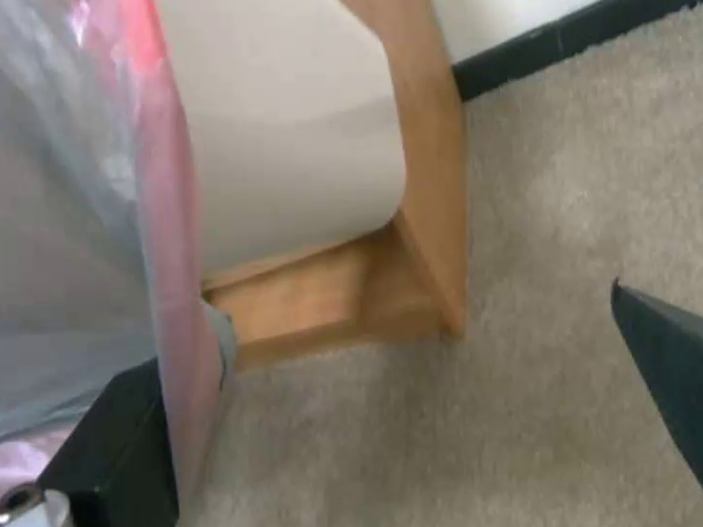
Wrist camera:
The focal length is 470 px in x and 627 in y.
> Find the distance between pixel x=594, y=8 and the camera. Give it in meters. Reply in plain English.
Pixel x=594, y=8 appears at a camera distance of 0.605 meters.
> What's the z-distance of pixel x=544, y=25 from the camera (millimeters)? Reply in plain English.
The camera sees pixel x=544, y=25 at a depth of 638 millimeters.
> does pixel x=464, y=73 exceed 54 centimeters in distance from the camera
Yes
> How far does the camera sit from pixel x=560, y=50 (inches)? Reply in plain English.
Pixel x=560, y=50 lies at roughly 25.3 inches from the camera.
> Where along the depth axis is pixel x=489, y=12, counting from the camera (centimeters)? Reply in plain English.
Relative to the camera, pixel x=489, y=12 sits at a depth of 64.5 centimeters.
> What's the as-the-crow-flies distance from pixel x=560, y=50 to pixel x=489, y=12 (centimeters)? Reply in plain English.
The segment joining pixel x=560, y=50 and pixel x=489, y=12 has a length of 10.9 centimeters.
